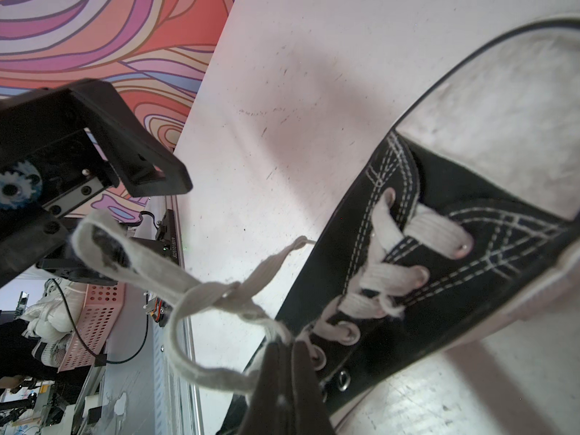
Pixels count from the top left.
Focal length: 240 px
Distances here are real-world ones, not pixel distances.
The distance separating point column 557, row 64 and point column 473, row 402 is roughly 11.8 cm.
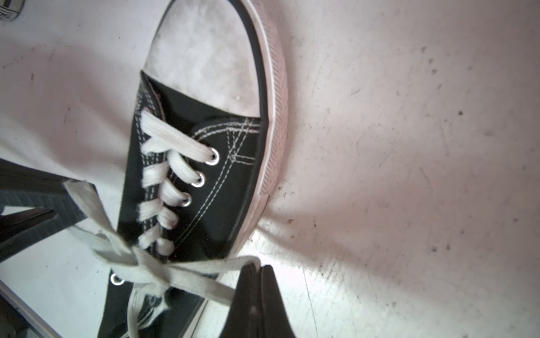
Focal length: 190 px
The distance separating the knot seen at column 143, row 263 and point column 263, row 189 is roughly 7.8 cm.
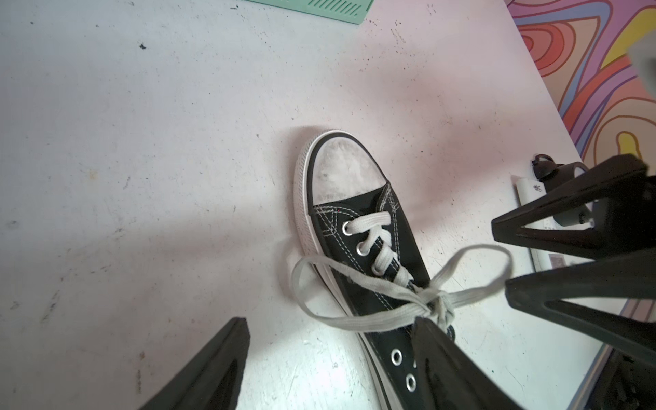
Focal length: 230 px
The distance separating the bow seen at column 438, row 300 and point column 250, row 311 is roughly 12.2 cm.
